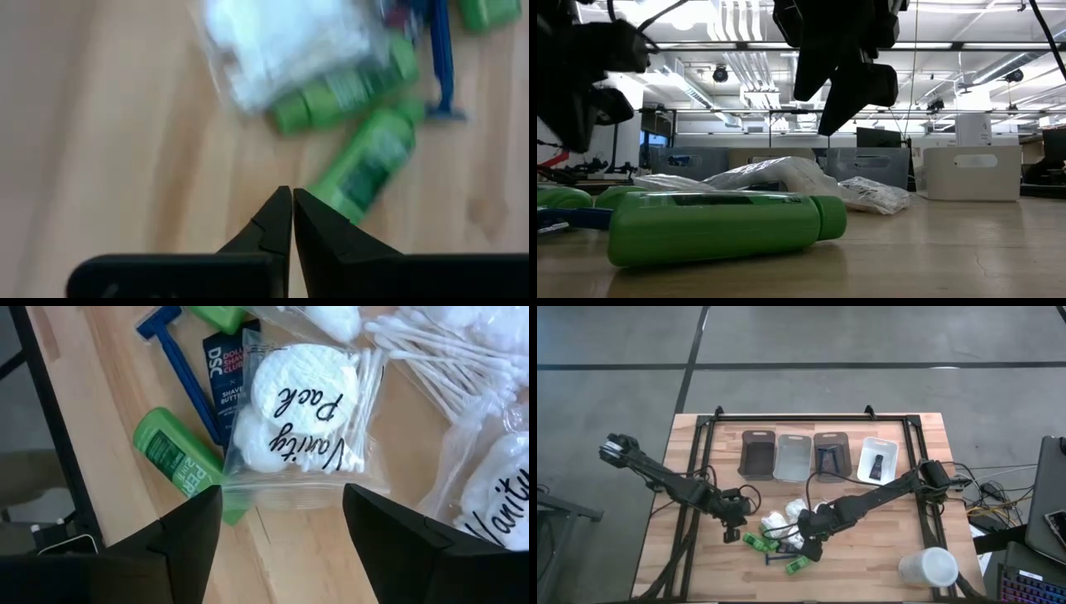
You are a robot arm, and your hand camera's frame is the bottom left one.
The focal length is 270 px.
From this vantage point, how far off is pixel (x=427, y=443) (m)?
0.158 m.
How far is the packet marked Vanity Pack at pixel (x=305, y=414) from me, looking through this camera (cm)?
15.1 cm.
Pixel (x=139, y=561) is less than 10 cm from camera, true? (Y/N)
Y.
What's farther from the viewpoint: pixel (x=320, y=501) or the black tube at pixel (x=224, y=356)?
The black tube at pixel (x=224, y=356).
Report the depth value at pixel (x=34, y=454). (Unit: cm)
28.0 cm.
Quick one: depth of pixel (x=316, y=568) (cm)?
18.5 cm.
